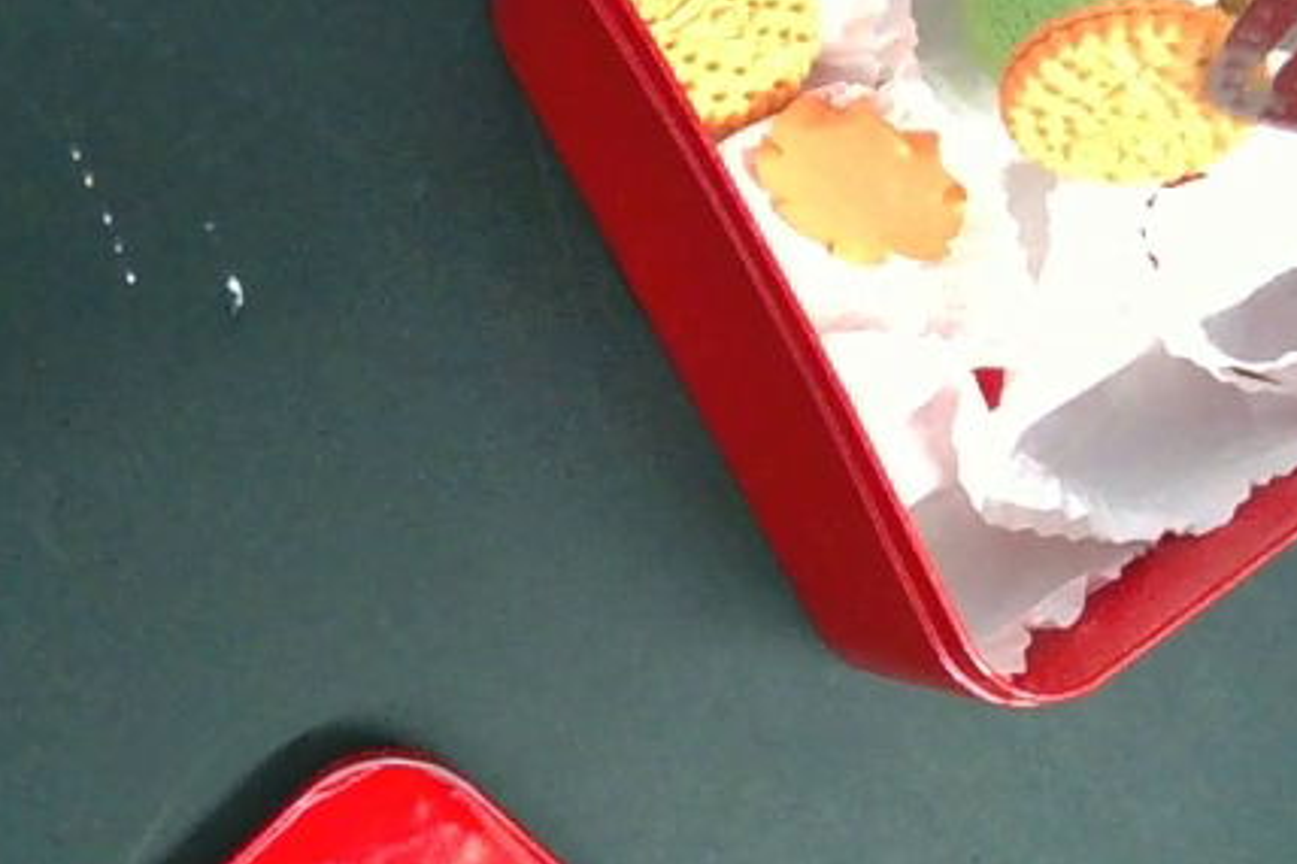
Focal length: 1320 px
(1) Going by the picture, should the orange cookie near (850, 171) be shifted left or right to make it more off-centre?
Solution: Right.
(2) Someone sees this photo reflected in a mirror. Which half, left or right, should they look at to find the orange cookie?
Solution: Left.
